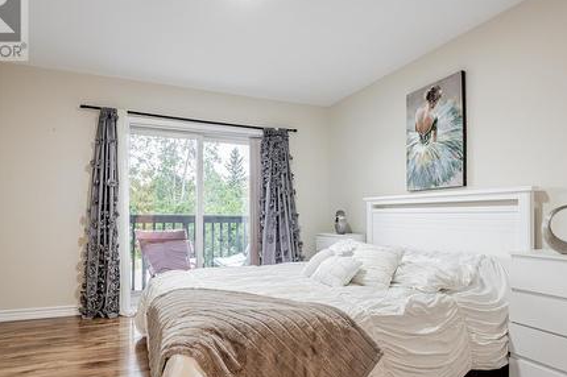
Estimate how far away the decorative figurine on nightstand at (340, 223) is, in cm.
414.5
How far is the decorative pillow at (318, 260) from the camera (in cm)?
285.9
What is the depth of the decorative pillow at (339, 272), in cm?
252.5
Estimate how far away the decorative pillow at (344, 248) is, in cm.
300.0
